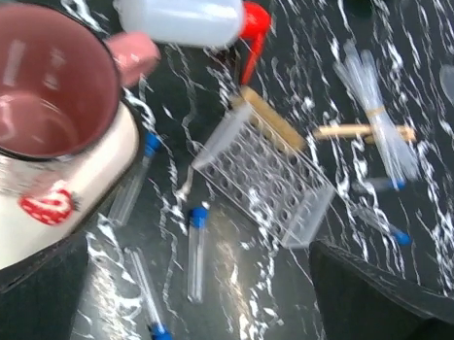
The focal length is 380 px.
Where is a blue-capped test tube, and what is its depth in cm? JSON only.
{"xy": [199, 213], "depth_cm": 34.7}
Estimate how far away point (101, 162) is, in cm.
31.2
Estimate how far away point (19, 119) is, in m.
0.256
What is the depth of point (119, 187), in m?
0.316
